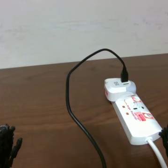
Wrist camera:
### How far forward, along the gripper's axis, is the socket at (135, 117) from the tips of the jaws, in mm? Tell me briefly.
I'd say 177 mm.

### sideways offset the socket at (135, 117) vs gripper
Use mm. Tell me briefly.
I'd say 100 mm to the right.

